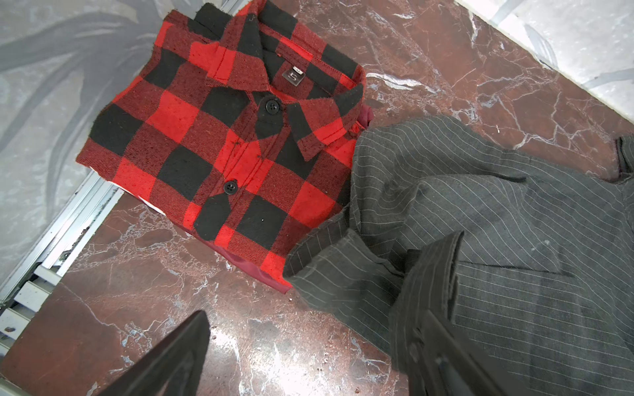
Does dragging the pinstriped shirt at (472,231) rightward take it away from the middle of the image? yes
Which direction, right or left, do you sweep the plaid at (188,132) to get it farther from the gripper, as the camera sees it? left
